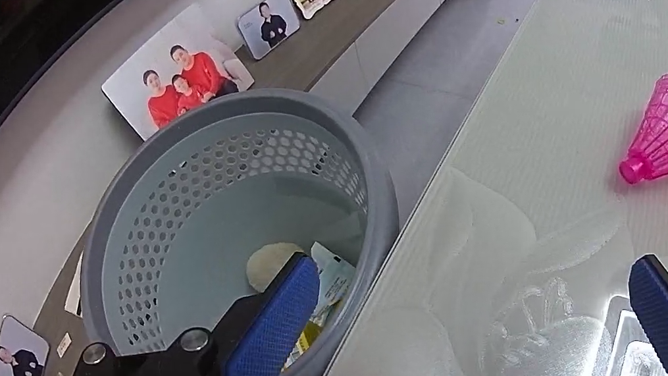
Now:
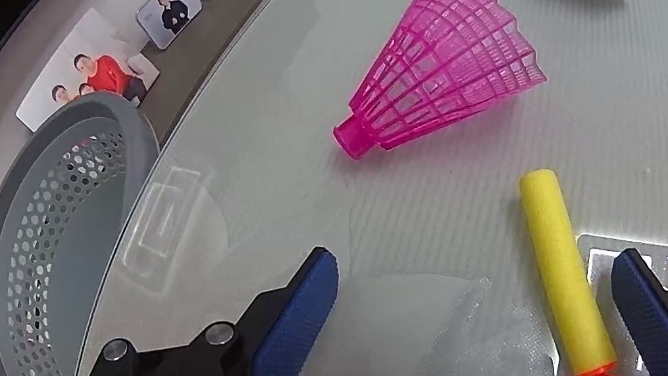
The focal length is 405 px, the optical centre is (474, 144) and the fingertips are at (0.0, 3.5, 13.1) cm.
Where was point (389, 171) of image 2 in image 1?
[646, 192]
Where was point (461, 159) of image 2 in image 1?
out of view
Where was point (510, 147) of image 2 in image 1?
out of view
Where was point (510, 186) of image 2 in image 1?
out of view
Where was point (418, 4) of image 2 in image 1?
out of view
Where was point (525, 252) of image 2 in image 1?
out of view
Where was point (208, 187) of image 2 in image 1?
[500, 192]
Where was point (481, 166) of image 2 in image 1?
out of view
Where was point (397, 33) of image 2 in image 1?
[658, 106]
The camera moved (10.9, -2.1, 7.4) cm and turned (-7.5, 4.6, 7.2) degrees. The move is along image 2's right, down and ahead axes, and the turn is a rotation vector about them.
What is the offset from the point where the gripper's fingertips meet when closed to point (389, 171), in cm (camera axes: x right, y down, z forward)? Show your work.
Match in image 1: (646, 192)
Lens distortion: too large to triangulate
Depth ≈ 14.2 cm
Right of the camera = (x − centre x) × depth / focal length = (389 − 474) × 14.2 / 405 = -3.0 cm
Down from the camera = (y − centre y) × depth / focal length = (171 − 144) × 14.2 / 405 = 0.9 cm
From the fingertips = (right, down, depth) − fingertips = (-3.0, 0.9, 14.2) − (0.0, 3.5, 13.1) = (-3.0, -2.6, 1.1) cm
Between the fingers? no
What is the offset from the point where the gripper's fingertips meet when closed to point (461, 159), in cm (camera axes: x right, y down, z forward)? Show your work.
Match in image 1: out of view, so can't triangulate
Depth ≈ 14.4 cm
Right of the camera = (x − centre x) × depth / focal length = (461 − 474) × 14.4 / 405 = -0.5 cm
Down from the camera = (y − centre y) × depth / focal length = (159 − 144) × 14.4 / 405 = 0.5 cm
From the fingertips = (right, down, depth) − fingertips = (-0.5, 0.5, 14.4) − (0.0, 3.5, 13.1) = (-0.5, -3.0, 1.3) cm
Between the fingers? no
